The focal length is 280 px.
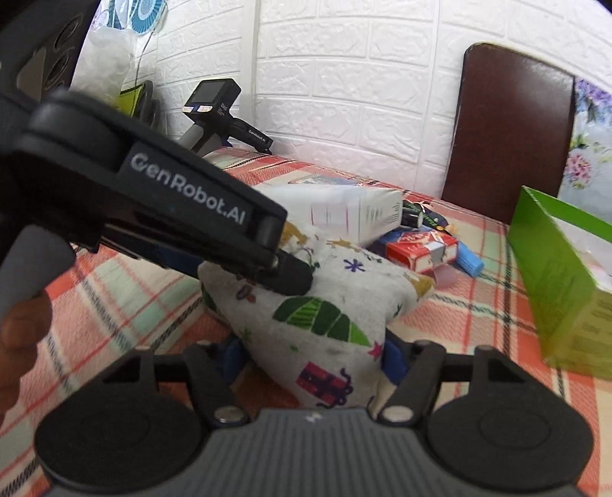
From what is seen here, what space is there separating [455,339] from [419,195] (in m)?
0.262

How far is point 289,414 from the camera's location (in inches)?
2.23

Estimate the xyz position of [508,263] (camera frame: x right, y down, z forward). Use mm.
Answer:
(199, -2, 243)

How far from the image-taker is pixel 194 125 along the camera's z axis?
0.397 meters

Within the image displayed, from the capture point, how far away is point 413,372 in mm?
75

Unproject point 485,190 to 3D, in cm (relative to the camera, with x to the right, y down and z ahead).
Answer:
(24.0, -10.5, 33.9)

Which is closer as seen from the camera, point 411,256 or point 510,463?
point 510,463

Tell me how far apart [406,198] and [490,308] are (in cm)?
21.2

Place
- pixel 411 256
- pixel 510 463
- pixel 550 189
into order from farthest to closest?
pixel 550 189, pixel 411 256, pixel 510 463

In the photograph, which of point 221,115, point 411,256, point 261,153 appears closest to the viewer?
point 411,256

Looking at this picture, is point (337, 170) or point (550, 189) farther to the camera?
point (337, 170)

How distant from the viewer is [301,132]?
1.522ft

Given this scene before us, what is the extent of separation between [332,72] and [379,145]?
0.144m

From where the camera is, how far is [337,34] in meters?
0.340

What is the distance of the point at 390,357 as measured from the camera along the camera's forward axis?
107 millimetres

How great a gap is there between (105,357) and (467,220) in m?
0.390

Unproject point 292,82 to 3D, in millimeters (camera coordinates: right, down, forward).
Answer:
(-37, -316, 421)

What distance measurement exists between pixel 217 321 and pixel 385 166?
0.359m

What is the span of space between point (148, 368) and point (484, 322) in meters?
0.203

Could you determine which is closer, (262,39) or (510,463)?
(510,463)

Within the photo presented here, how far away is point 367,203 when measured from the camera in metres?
0.185

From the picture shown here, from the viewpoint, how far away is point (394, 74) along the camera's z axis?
13.31 inches

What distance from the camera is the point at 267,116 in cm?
48.0
